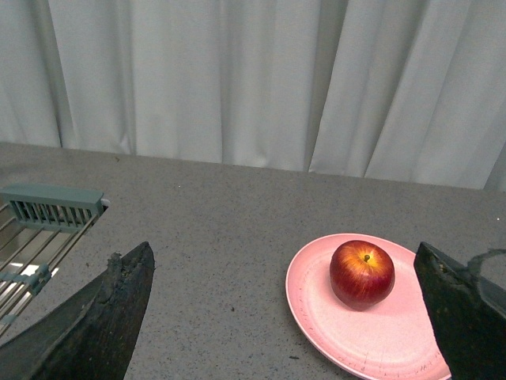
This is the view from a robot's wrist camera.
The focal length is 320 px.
Right now, the plate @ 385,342 is 35.0 cm from the gripper tips.
The lateral offset of the apple from the gripper fingertips is 12.1 cm to the right.
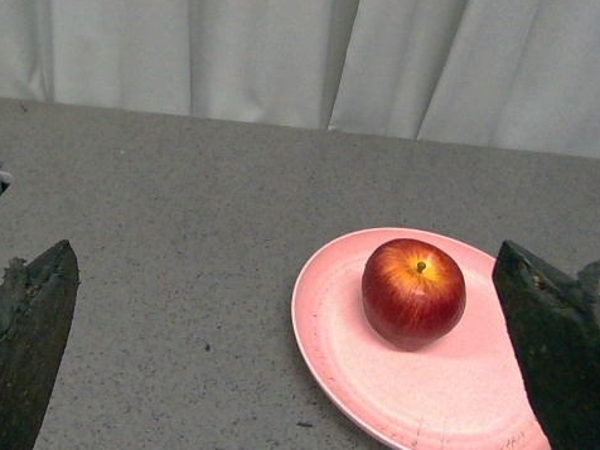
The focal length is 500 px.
Right now, the apple is 30.8 cm from the gripper tips.
The lateral offset of the plate @ 446,400 from the gripper fingertips is 14.9 cm to the right.
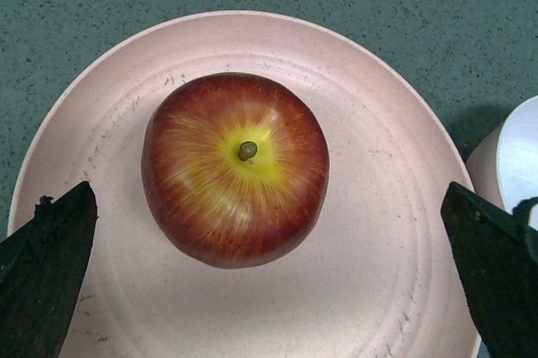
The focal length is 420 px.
Right now, the plate @ 367,293 is 14.2 cm from the gripper tips.
The lateral offset of the apple from the gripper fingertips is 0.7 cm to the left.
